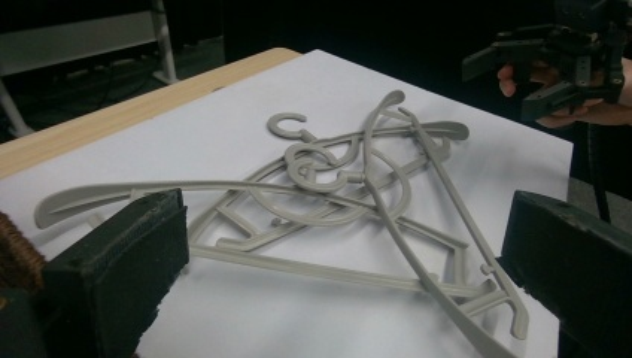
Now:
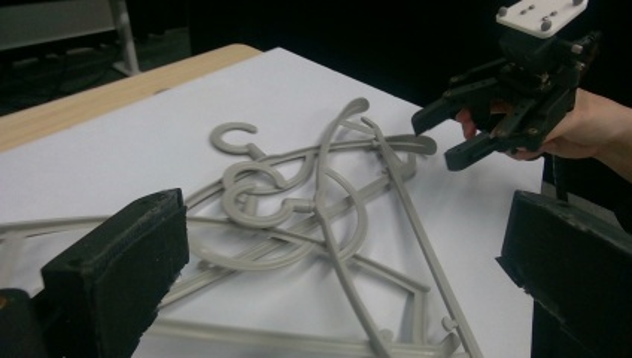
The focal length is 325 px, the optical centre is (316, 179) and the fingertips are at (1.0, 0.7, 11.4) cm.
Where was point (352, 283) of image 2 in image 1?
[402, 236]
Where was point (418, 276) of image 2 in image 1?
[457, 235]
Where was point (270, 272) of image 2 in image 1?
[332, 228]
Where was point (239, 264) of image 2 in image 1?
[308, 220]
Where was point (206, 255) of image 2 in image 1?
[280, 213]
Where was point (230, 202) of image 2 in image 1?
[295, 172]
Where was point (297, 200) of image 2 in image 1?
[350, 172]
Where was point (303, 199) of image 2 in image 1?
[355, 171]
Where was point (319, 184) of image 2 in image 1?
[367, 161]
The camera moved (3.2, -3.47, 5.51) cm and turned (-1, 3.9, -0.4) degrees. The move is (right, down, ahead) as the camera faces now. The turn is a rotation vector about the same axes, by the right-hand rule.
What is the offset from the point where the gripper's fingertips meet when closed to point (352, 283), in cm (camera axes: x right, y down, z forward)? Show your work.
Same point in image 1: (402, 236)
Lens distortion: small
Without the rotation = (402, 236) rotated by (1, -3.9, 0.4) degrees = (378, 230)
Shift in y = 230 - 283 = -53 px
Pixels from centre = 230 - 179 = 51 px
Depth = (focal length × move down - pixels from centre × move ahead) / shift = (325 × (-3.47) - 51 × 5.51) / (-53) = (-1127.75 - 281.01) / (-53) = -1408.76 / (-53) = 26.6 cm
Right of the camera = (x - centre x) × depth / focal length = (352 - 316) × 26.6 / 325 = 2.9 cm
Down from the camera = (y - centre y) × depth / focal length = (283 - 179) × 26.6 / 325 = 8.5 cm
From the fingertips = (right, down, depth) - fingertips = (2.9, 8.5, 26.6) - (1.0, 0.7, 11.4) = (1.9, 7.8, 15.2) cm
Between the fingers? no
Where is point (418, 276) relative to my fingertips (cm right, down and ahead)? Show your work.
Same point in image 1: (457, 235)
Lens distortion: small
Without the rotation = (457, 235) rotated by (1, -3.9, 0.4) degrees = (431, 229)
Shift in y = 229 - 276 = -47 px
Pixels from centre = 229 - 179 = 50 px
Depth = (focal length × move down - pixels from centre × move ahead) / shift = (325 × (-3.47) - 50 × 5.51) / (-47) = (-1127.75 - 275.5) / (-47) = -1403.25 / (-47) = 29.9 cm
Right of the camera = (x - centre x) × depth / focal length = (418 - 316) × 29.9 / 325 = 9.4 cm
Down from the camera = (y - centre y) × depth / focal length = (276 - 179) × 29.9 / 325 = 8.9 cm
From the fingertips = (right, down, depth) - fingertips = (9.4, 8.9, 29.9) - (1.0, 0.7, 11.4) = (8.4, 8.2, 18.5) cm
Between the fingers? no
